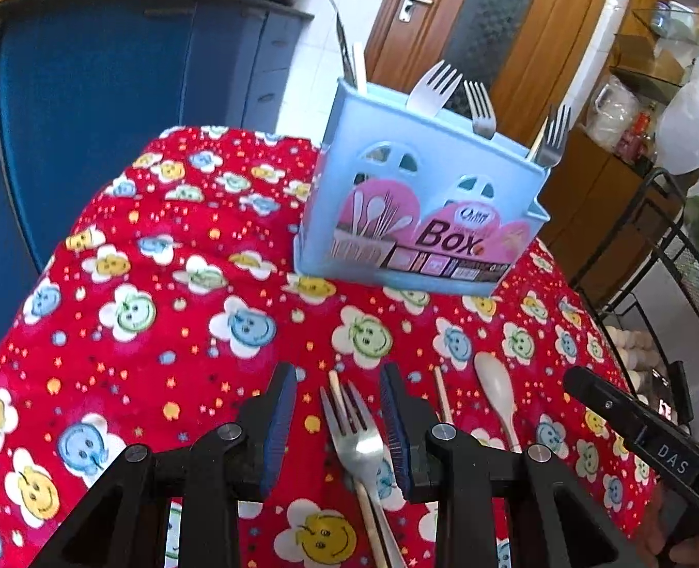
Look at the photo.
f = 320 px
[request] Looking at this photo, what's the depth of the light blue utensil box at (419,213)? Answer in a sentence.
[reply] The z-distance from the camera to the light blue utensil box at (419,213) is 19.8 cm.
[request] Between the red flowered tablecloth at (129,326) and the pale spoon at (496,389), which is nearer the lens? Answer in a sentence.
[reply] Comparing the pale spoon at (496,389) and the red flowered tablecloth at (129,326), the smaller distance from the camera belongs to the red flowered tablecloth.
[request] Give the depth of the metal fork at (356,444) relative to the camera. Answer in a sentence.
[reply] Looking through the camera, the metal fork at (356,444) is about 14.7 cm away.
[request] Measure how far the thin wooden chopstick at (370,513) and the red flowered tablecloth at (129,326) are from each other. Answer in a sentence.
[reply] A string stretched from the thin wooden chopstick at (370,513) to the red flowered tablecloth at (129,326) would measure 16.6 cm.
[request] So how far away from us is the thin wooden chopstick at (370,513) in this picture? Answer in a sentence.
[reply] Measured from the camera, the thin wooden chopstick at (370,513) is 12.6 cm away.
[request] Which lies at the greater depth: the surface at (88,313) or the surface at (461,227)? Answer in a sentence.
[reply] Between the surface at (88,313) and the surface at (461,227), the more distant from the lens is the surface at (461,227).
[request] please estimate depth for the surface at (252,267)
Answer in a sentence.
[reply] Looking through the camera, the surface at (252,267) is about 22.0 cm away.
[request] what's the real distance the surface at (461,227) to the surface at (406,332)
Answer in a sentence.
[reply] As the crow flies, the surface at (461,227) to the surface at (406,332) is 8.1 cm.
